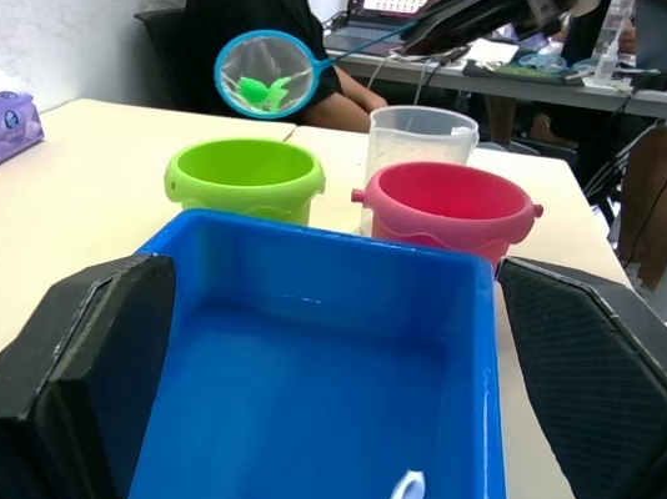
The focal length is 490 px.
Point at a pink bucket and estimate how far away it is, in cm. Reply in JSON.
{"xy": [434, 193], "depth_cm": 39.7}
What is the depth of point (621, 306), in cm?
6.9
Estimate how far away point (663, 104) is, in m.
1.03
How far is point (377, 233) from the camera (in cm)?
33.5
